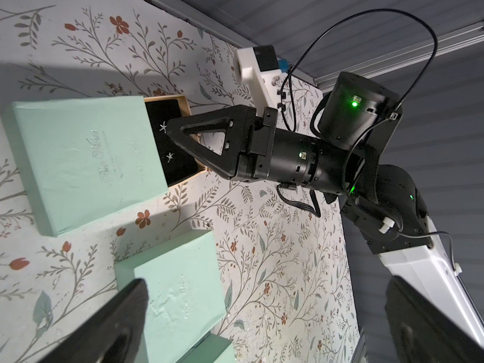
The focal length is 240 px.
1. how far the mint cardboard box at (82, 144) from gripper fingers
~176 mm
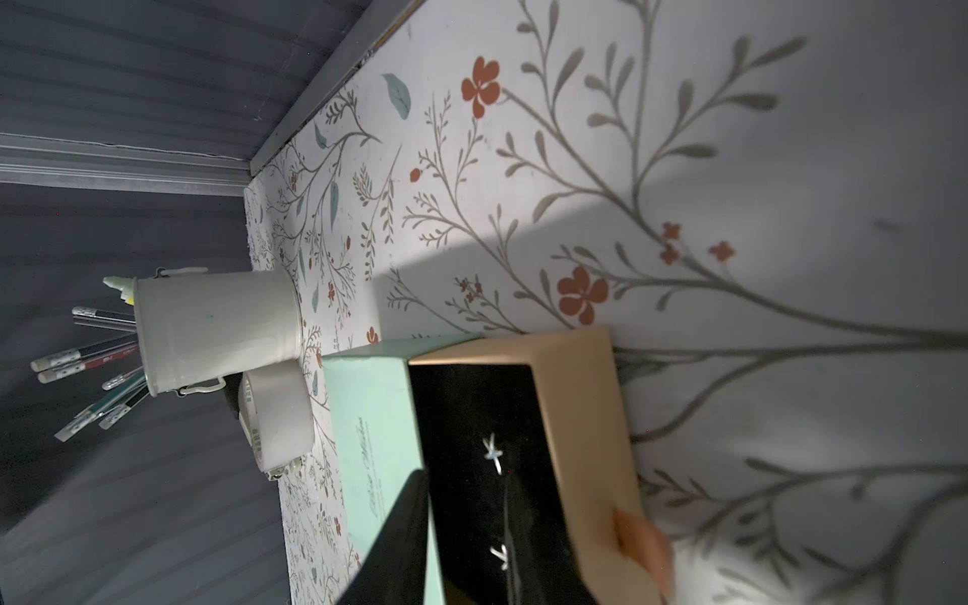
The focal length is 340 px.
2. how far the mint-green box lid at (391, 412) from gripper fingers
~37 mm
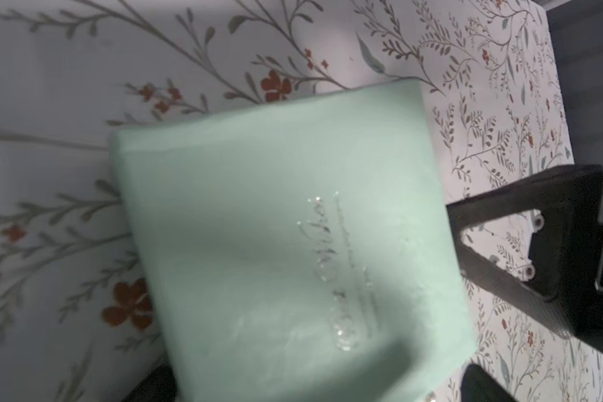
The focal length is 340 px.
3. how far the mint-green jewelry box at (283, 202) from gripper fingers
~51 mm
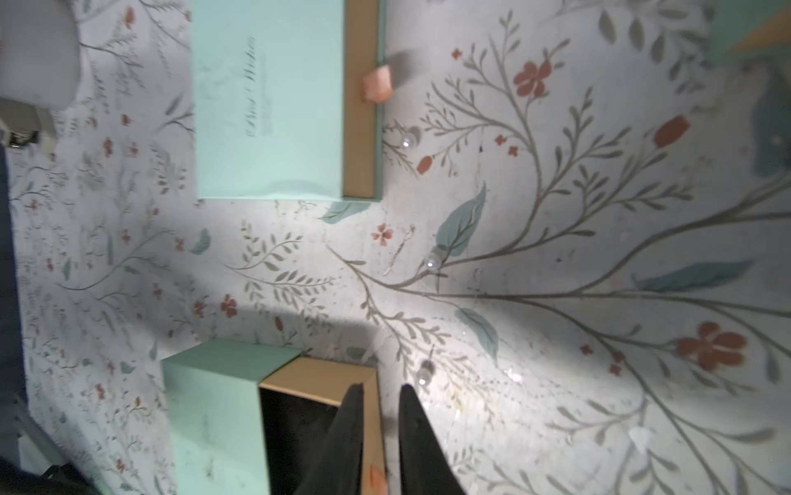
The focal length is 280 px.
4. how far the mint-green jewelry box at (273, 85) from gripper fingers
~125 mm
